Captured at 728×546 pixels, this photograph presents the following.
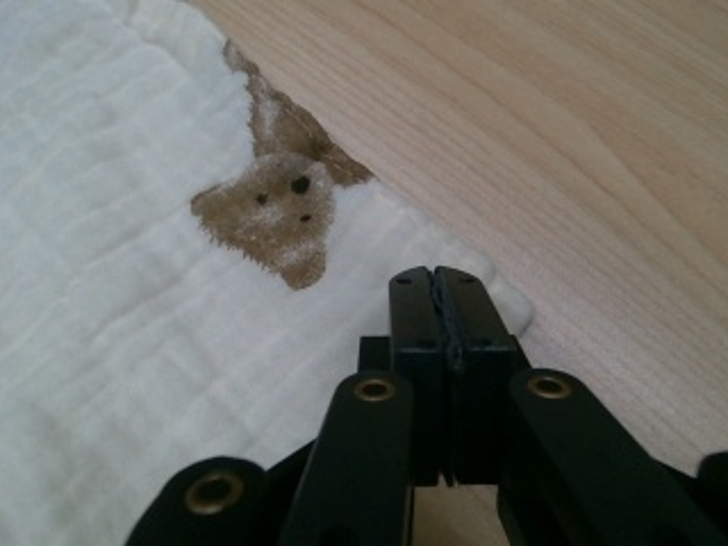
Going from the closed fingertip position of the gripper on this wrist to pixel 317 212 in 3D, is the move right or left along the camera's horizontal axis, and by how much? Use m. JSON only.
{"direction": "left", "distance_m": 0.026}

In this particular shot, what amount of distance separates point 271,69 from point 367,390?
0.109m

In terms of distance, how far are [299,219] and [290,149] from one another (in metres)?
0.022

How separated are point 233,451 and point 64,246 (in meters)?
0.067

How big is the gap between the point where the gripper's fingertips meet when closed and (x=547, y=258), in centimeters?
3.4

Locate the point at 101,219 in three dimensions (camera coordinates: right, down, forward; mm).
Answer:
(-66, -13, 127)

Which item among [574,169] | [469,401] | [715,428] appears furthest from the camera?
[574,169]

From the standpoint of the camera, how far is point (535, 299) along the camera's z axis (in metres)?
0.117

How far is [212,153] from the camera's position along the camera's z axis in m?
0.134

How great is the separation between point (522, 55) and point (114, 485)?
152mm

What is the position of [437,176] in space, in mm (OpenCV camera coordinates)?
(20, -25, 130)

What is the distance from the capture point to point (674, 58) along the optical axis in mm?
144

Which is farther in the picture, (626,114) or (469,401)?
(626,114)

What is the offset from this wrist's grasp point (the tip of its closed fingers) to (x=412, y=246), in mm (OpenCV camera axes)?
(-2, -13, 10)

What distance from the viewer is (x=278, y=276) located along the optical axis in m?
0.120

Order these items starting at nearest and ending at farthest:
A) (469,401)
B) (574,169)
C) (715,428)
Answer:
(469,401)
(715,428)
(574,169)

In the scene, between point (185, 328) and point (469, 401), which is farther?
point (185, 328)

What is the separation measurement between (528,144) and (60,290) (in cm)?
12.4

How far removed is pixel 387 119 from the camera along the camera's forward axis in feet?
0.449

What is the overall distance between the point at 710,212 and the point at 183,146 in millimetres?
141

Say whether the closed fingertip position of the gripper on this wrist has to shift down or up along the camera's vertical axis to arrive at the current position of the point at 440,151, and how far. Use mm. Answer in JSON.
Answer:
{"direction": "up", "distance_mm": 39}

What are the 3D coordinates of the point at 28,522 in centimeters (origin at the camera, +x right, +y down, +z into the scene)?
(-6.7, 5.0, 10.2)

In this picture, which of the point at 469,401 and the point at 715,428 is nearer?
the point at 469,401

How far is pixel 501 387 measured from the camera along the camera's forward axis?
0.073 meters

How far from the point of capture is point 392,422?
62 mm

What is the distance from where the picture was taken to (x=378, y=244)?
0.123 metres

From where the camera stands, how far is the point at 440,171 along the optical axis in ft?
0.427
